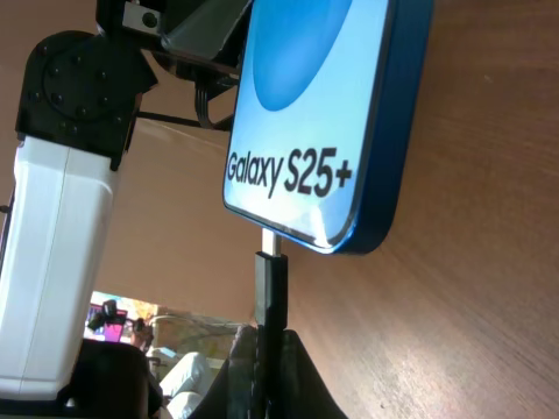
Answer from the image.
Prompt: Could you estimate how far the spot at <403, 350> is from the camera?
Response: 0.46 m.

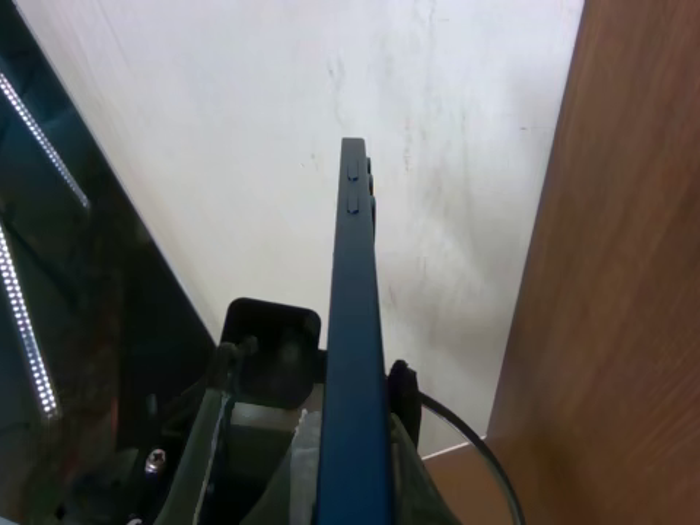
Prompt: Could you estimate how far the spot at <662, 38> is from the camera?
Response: 0.30 m.

